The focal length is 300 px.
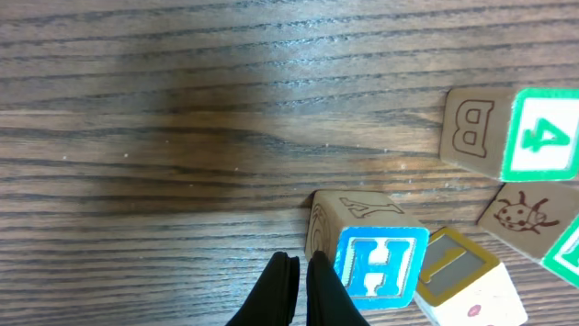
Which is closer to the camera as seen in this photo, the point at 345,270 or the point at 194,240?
the point at 345,270

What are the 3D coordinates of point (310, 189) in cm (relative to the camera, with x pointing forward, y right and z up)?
(11.6, 0.8, -1.0)

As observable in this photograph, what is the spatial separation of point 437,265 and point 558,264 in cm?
4.0

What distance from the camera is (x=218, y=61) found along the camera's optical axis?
10.0 centimetres

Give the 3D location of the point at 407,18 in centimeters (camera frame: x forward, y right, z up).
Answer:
(10.7, 4.3, 5.2)

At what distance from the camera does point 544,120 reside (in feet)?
0.30

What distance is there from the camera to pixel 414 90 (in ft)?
0.37

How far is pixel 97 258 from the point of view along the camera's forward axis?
10.8 cm

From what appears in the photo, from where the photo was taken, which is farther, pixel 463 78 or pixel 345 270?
pixel 463 78

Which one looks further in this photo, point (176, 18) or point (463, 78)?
point (463, 78)

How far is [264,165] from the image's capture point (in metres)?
0.11

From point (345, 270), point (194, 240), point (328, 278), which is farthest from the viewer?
point (194, 240)

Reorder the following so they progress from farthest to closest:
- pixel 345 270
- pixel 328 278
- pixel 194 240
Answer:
pixel 194 240 → pixel 345 270 → pixel 328 278

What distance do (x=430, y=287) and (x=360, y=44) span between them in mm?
93

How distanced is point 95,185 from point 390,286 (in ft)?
0.34

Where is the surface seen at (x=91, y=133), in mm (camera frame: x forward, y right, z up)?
(98, -66, 10)

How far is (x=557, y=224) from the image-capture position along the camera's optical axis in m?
0.10

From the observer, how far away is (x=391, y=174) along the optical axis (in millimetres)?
120

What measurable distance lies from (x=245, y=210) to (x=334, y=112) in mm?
50

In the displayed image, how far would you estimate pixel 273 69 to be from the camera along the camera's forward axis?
10.3cm

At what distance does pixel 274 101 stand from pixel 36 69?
74 millimetres

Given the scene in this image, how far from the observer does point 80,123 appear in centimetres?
9.7

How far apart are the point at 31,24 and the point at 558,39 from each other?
0.616ft
